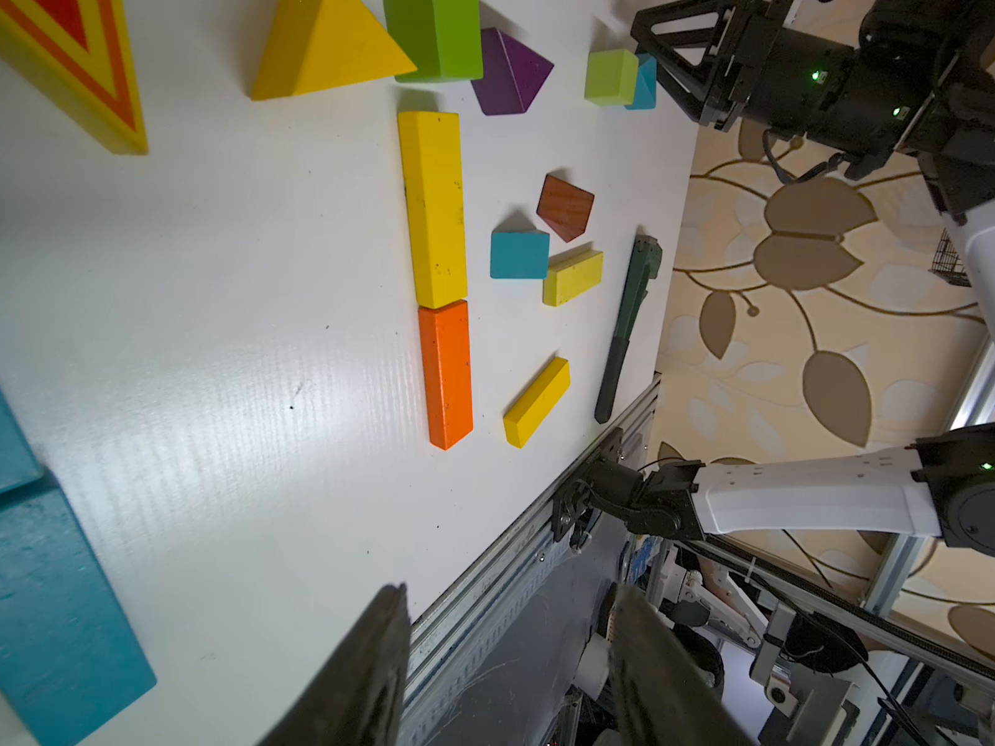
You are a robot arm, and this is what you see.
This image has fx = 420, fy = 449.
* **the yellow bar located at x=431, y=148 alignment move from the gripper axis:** 0.039 metres to the left / 0.087 metres up
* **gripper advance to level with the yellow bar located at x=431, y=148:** 0.168 metres
